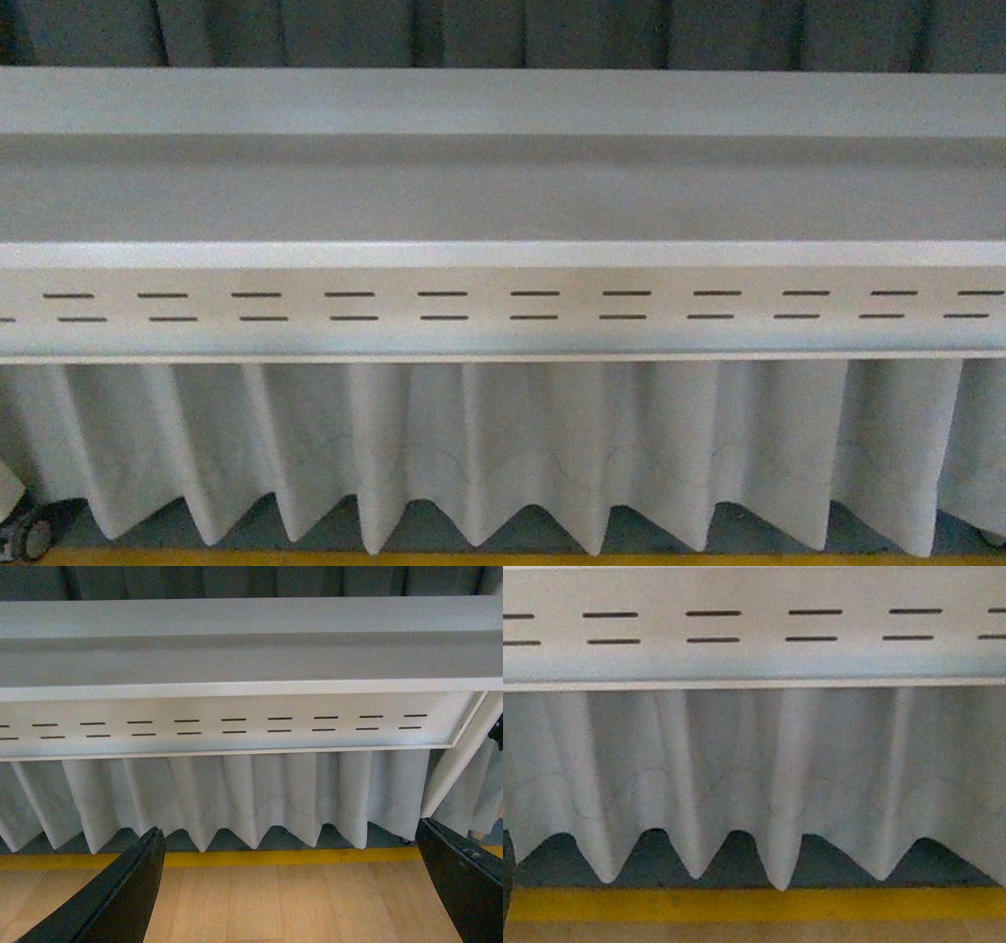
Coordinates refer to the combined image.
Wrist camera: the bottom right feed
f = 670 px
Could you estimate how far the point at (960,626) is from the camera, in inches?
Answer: Roughly 24.0 in from the viewpoint.
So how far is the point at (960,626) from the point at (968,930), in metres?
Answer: Roughly 0.369 m.
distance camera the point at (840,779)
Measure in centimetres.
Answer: Approximately 77.1 cm.
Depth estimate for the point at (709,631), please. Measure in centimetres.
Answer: Roughly 58.4 cm from the viewpoint.
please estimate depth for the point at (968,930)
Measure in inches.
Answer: Roughly 31.2 in.
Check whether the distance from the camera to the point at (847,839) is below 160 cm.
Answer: yes
